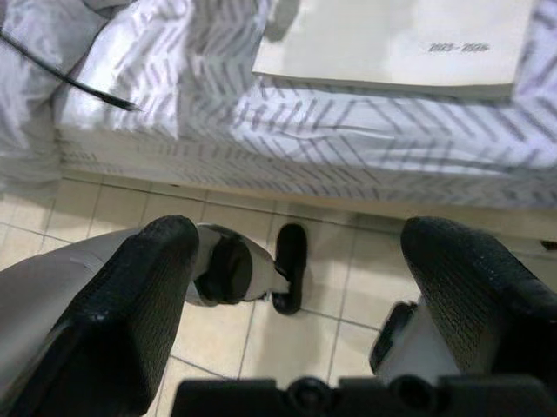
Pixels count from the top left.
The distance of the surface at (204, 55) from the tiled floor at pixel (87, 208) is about 32.4 inches.
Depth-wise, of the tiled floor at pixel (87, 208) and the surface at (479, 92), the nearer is the surface at (479, 92).
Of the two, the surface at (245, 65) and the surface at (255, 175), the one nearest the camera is the surface at (245, 65).
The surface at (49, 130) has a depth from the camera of 18.9 inches.
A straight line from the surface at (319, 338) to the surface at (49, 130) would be 22.9 inches long.
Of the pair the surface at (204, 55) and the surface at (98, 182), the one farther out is the surface at (98, 182).
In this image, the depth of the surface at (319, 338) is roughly 27.4 inches.
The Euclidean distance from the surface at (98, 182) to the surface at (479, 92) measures 39.1 inches.
